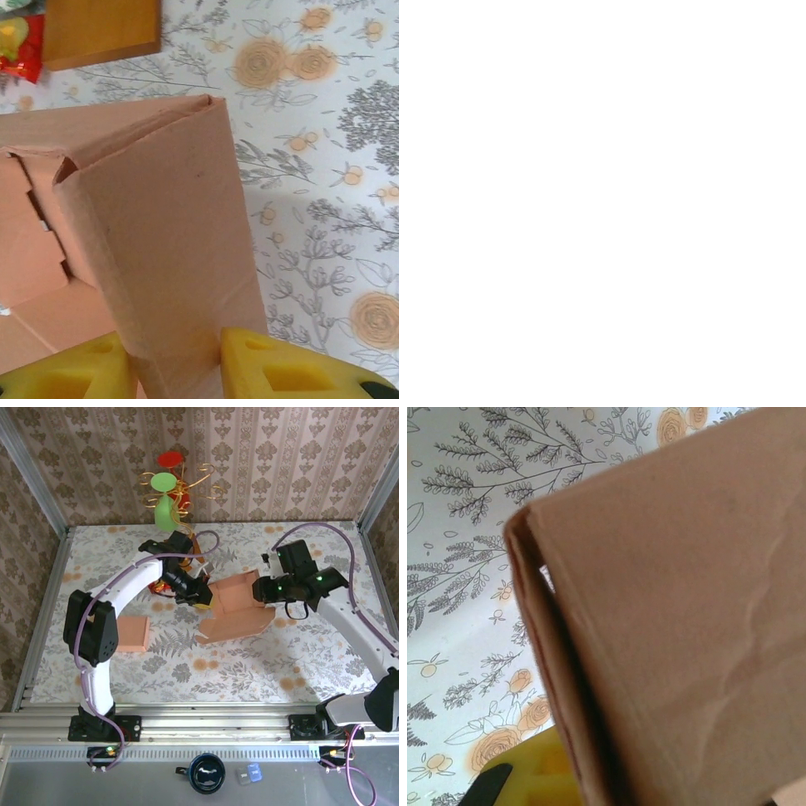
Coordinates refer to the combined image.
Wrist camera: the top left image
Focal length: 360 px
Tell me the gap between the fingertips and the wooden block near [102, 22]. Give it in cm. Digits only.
32.9
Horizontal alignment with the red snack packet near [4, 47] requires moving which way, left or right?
left
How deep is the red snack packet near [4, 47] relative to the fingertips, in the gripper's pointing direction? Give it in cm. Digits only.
32.2
